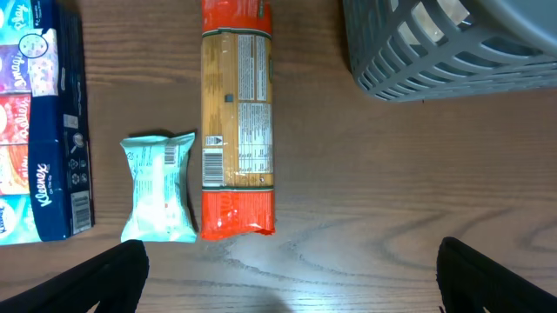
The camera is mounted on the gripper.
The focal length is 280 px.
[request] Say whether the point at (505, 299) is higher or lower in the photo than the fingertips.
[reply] Lower
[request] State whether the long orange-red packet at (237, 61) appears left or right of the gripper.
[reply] left
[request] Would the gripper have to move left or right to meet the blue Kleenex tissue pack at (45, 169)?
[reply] left
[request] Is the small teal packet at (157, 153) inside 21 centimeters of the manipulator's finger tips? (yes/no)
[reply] No
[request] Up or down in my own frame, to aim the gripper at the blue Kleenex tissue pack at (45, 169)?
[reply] down
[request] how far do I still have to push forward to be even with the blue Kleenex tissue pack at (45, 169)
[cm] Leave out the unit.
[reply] 19
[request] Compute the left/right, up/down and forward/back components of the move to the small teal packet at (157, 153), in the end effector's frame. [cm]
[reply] 14 to the left, 6 down and 22 forward
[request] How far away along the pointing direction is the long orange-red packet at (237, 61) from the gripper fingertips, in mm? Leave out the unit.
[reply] 262
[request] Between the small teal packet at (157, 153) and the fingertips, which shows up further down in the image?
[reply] The fingertips
